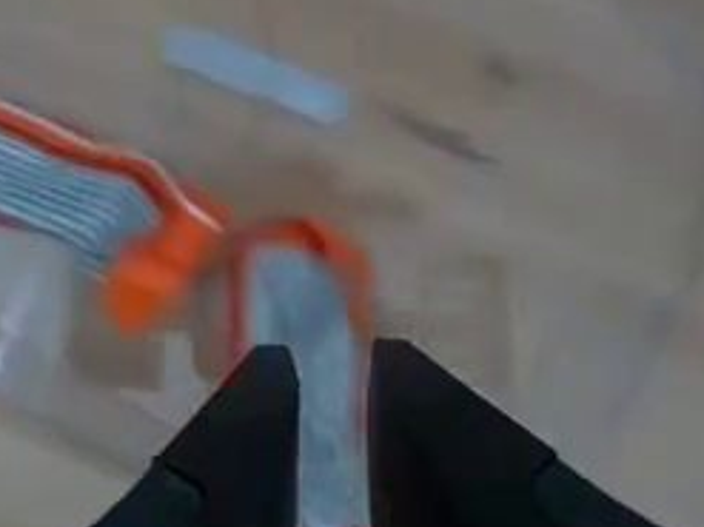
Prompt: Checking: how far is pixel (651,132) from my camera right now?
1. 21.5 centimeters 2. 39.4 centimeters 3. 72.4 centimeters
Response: 1

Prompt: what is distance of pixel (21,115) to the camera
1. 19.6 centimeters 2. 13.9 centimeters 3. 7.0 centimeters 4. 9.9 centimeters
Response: 1

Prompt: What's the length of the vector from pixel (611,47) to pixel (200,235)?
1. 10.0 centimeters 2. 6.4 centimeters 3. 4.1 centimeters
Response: 1

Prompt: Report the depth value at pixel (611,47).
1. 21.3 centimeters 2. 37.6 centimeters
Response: 1

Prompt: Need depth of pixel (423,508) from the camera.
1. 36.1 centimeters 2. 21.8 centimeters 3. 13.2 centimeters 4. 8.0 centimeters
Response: 4

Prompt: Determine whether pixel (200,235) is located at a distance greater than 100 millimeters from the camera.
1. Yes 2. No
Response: 1

